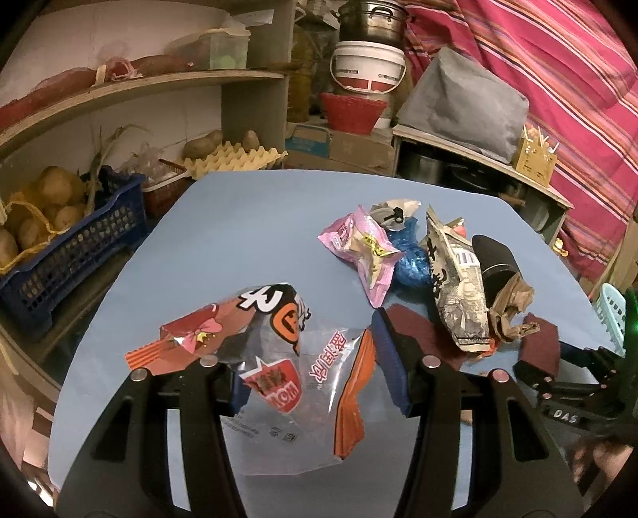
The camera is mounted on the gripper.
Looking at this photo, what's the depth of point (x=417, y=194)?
0.436 m
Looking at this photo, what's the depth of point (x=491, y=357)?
0.180 m
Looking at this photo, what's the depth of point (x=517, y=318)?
0.215 m
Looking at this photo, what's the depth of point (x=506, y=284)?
0.180 m
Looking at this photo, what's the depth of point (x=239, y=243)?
0.288 m
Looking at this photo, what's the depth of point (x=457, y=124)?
0.722 m
